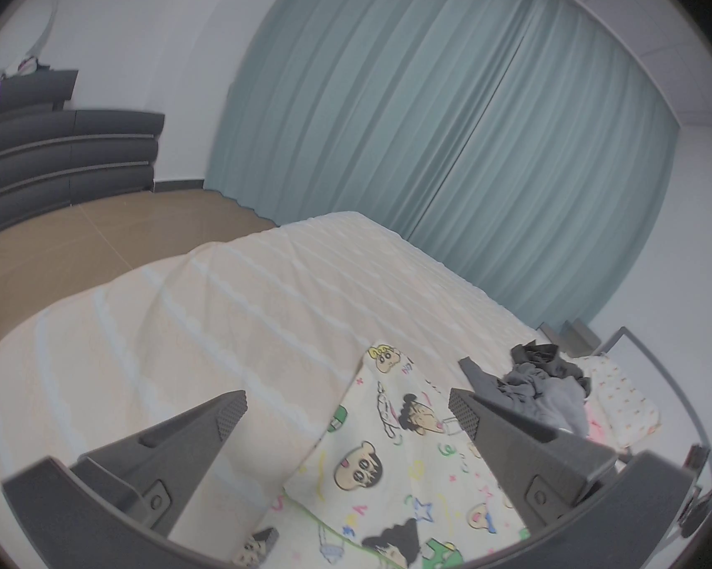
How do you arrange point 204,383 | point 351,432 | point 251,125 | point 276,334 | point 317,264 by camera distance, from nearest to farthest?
point 204,383 < point 351,432 < point 276,334 < point 317,264 < point 251,125

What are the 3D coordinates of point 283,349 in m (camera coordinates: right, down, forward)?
(-0.082, 0.073, 0.228)

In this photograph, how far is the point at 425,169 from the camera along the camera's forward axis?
1140mm

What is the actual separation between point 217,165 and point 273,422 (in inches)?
75.94

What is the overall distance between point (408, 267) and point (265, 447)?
0.636m

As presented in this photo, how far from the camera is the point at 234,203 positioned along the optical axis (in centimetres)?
152.4

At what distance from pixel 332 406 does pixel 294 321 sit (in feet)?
0.392

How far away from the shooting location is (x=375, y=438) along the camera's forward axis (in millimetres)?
182

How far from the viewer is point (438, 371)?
0.328 meters

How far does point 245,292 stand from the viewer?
10.61 inches

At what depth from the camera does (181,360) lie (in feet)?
0.507

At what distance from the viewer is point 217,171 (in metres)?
1.408

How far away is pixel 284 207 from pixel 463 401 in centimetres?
158.1

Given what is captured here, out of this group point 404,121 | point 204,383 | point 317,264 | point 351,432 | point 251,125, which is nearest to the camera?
point 204,383

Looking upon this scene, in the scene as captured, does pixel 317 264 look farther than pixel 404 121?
No

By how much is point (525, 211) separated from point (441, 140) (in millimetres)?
669

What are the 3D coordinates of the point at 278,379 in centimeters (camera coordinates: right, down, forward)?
(-7.7, 9.5, 19.5)

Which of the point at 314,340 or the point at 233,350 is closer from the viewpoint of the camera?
the point at 233,350

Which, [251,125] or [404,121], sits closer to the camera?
[404,121]

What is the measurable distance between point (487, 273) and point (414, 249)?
64.8 centimetres

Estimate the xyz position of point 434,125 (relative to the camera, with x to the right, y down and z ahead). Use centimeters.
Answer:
(45.8, -91.2, 102.5)

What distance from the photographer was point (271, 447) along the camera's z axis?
5.55 inches

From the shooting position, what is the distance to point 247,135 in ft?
4.104
